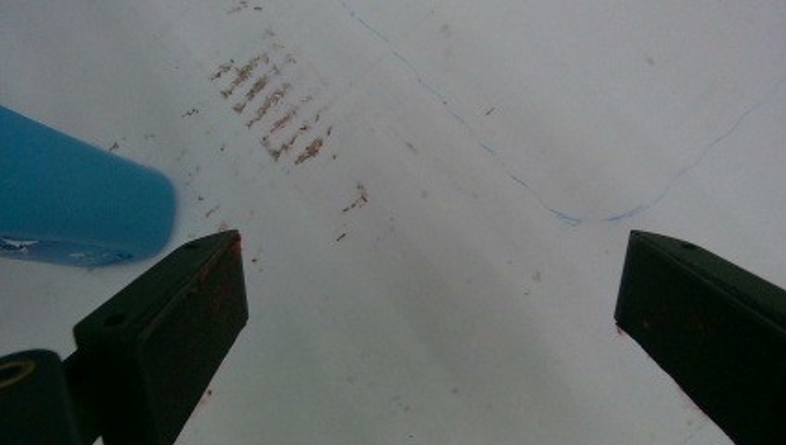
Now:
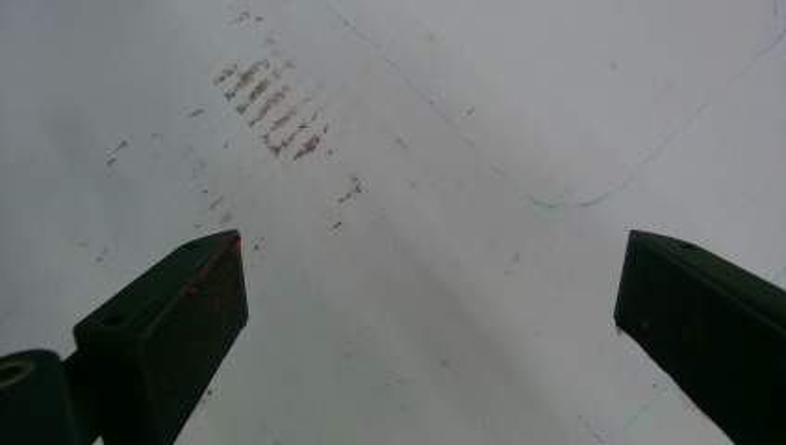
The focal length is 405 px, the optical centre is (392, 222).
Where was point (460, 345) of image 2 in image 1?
[474, 372]
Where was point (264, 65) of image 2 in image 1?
[263, 60]
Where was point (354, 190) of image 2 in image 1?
[360, 199]
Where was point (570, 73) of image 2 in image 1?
[600, 69]
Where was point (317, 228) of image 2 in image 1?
[320, 241]
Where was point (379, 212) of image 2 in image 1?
[386, 223]
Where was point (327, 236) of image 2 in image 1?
[330, 249]
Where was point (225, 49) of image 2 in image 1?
[221, 42]
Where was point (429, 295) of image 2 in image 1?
[440, 316]
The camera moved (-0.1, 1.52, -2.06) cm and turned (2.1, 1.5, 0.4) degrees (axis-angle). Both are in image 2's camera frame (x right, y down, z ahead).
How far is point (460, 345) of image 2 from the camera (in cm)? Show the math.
In image 1: (474, 372)
Lens distortion: small
Without the rotation = (474, 372) rotated by (-2.1, -1.5, -0.4) degrees = (465, 388)
Parallax in y = 388 − 345 = 43 px
Pixels from centre = 388 − 222 = 166 px
Depth = (focal length × move down − pixels from centre × move ahead) ÷ parallax = (405 × 1.52 − 166 × (-2.06)) ÷ 43 = (615.6 − (-341.96)) ÷ 43 = 957.56 ÷ 43 = 22.3 cm
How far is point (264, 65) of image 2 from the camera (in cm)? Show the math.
In image 1: (263, 60)
Lens distortion: small
Without the rotation = (263, 60) rotated by (-2.1, -1.5, -0.4) degrees = (252, 77)
Parallax in x = 252 − 264 = -12 px
Pixels from centre = 252 − 392 = -140 px
Depth = (focal length × move right − pixels from centre × move ahead) ÷ parallax = (405 × (-0.1) − (-140) × (-2.06)) ÷ (-12) = (-40.5 − 288.4) ÷ (-12) = -328.9 ÷ (-12) = 27.4 cm
